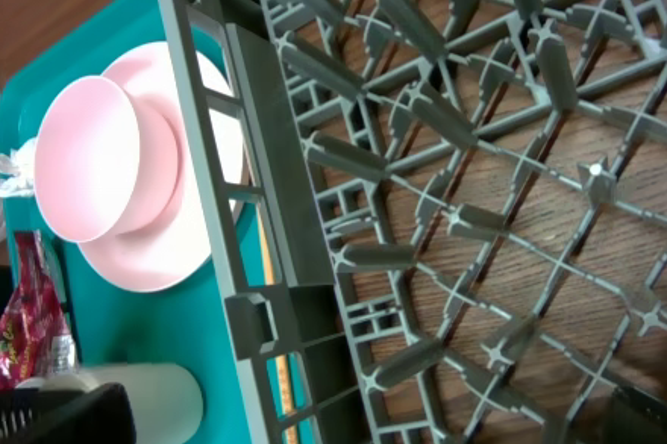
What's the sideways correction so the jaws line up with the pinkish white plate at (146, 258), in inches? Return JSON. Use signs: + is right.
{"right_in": -6.8}
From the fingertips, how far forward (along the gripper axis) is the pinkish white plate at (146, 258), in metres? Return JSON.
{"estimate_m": 0.265}
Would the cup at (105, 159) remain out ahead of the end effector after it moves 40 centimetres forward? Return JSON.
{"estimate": false}
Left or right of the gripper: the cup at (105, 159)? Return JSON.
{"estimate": "left"}
